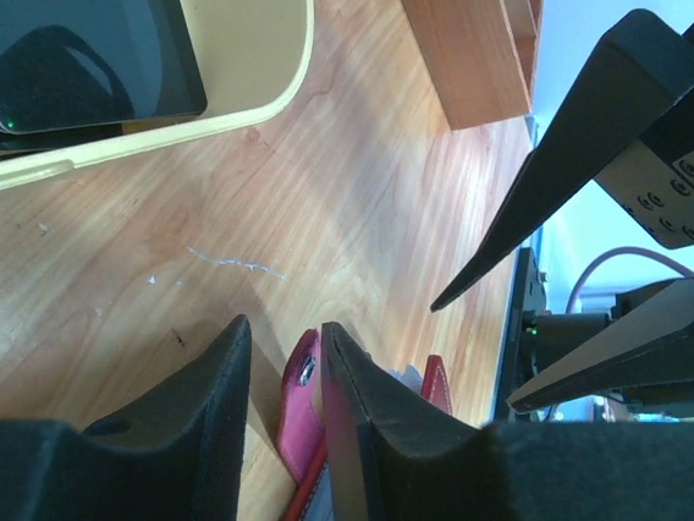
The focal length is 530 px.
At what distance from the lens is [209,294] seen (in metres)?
0.147

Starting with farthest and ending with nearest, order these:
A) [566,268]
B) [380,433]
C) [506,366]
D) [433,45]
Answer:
[566,268], [506,366], [433,45], [380,433]

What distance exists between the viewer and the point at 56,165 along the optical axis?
0.065 metres

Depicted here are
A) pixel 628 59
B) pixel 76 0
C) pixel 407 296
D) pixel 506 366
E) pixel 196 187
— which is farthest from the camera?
pixel 506 366

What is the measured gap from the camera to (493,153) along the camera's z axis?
0.446 meters

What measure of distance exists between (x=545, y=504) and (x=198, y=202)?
0.426 feet

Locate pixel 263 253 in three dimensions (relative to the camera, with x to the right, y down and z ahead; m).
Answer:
(-0.028, -0.002, 0.170)

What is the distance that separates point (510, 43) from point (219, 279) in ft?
0.768

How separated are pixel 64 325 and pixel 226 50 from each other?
0.077 m

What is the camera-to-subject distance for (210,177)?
15.2cm

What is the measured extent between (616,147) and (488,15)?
0.185 metres

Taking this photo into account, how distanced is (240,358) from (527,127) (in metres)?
0.538

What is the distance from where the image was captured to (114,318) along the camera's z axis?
119 millimetres

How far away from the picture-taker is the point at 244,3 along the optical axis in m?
0.128

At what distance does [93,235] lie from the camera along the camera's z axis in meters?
0.116

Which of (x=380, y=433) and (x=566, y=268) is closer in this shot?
(x=380, y=433)

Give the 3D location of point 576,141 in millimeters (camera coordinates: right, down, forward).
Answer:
(61, -32, 149)

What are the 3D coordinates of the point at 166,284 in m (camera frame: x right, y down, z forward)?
(-0.047, 0.006, 0.133)

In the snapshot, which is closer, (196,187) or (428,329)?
(196,187)

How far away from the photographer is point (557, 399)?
18.8 centimetres

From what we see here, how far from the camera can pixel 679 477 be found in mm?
34

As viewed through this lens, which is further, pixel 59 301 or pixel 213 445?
pixel 59 301

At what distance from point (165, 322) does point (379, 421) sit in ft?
0.246
